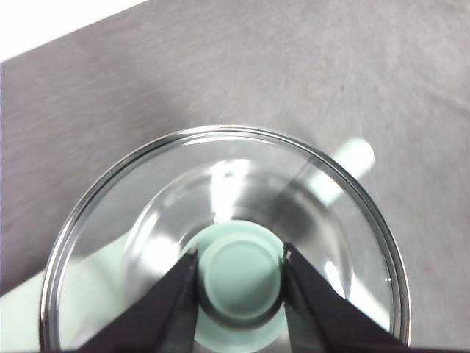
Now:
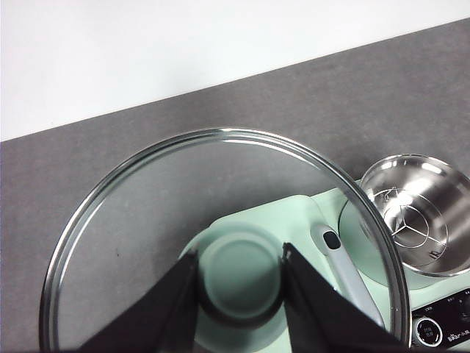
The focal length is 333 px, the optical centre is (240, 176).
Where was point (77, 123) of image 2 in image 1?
out of view
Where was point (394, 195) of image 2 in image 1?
hidden
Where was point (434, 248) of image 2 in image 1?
hidden
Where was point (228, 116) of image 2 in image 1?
out of view
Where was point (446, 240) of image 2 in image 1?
hidden
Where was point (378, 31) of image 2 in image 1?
out of view
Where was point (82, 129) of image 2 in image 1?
out of view
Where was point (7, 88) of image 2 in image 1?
out of view
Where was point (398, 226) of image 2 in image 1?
hidden
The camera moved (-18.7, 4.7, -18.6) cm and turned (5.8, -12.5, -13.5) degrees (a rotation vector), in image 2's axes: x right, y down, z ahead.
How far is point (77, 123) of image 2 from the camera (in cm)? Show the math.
Same point in image 1: out of view, so can't triangulate
Depth: about 64.4 cm
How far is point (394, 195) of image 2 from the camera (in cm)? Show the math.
Same point in image 1: hidden, so can't triangulate
Depth: about 47.9 cm
